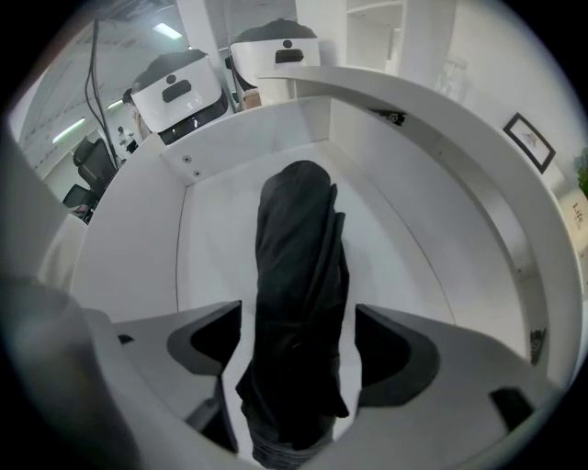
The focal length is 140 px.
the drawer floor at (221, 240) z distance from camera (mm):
156
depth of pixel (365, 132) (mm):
141
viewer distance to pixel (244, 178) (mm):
195
